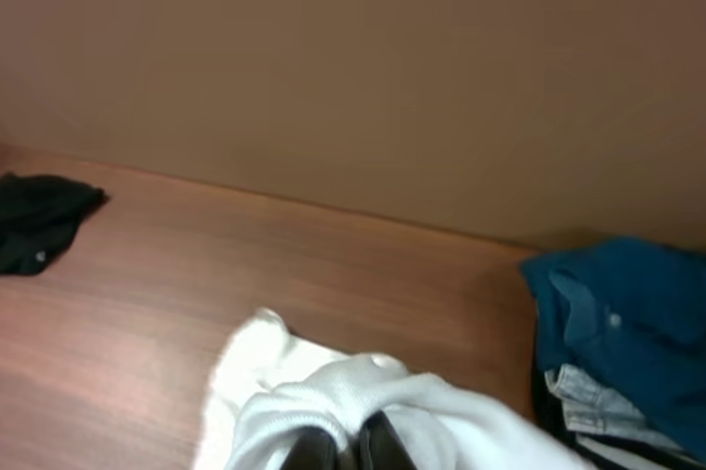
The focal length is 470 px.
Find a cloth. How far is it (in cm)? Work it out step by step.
Pixel: (659, 315)
Edges: (650, 243), (697, 459)
Span in the image = sqrt((697 - 650)^2 + (459 - 243)^2) = 221 px
Actual span: about 21.5 cm
Distance from the camera = focal length * actual span / span in the image = 470 * 21.5 / 221 = 45.7 cm
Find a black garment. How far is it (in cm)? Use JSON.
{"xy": [9, 232], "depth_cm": 73.3}
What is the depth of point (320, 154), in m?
0.636
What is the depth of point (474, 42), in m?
0.430
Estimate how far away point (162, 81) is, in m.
0.610
